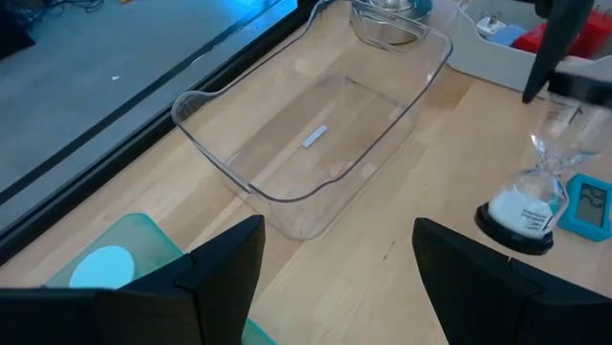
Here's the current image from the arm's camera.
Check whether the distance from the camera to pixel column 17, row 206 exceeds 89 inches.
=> nope
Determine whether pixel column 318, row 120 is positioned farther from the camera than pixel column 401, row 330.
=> yep
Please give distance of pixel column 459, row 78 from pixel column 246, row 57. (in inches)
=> around 12.3 inches
